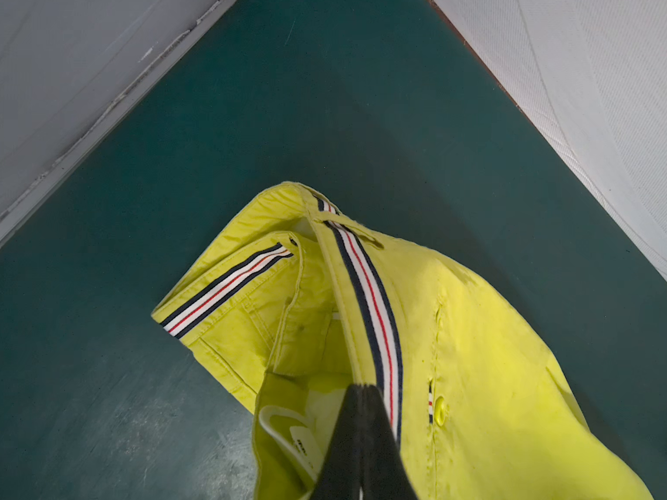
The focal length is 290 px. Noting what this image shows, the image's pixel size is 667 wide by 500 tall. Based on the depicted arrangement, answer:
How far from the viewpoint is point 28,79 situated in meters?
0.223

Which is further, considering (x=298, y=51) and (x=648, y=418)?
(x=648, y=418)

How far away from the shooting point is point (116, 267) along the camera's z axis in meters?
0.265

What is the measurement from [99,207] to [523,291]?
45.2 centimetres

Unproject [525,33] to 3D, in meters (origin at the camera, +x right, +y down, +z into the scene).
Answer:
(0.210, -0.222, 0.295)

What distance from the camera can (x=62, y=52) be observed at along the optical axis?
22.8 centimetres

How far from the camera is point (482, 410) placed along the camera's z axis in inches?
12.00

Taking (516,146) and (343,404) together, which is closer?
(343,404)

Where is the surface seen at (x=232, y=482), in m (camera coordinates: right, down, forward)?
(-0.088, 0.194, 0.278)

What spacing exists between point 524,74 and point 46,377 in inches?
21.43

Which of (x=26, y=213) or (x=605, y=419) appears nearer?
(x=26, y=213)

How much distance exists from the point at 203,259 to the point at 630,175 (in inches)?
19.68

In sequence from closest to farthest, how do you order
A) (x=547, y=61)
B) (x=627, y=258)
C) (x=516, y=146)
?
(x=547, y=61)
(x=516, y=146)
(x=627, y=258)

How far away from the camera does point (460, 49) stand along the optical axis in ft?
1.121

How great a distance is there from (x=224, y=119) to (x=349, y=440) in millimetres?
286

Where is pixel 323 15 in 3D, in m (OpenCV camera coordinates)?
(-0.009, -0.236, 0.309)

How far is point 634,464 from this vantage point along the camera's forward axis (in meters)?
0.380

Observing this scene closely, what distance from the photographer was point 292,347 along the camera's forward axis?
0.242m

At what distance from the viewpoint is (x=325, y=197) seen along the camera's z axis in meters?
0.302

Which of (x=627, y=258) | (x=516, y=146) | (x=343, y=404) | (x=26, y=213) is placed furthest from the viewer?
(x=627, y=258)

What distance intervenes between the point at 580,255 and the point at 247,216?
1.415ft

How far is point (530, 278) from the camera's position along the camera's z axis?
1.163 feet

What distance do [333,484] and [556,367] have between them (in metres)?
0.383
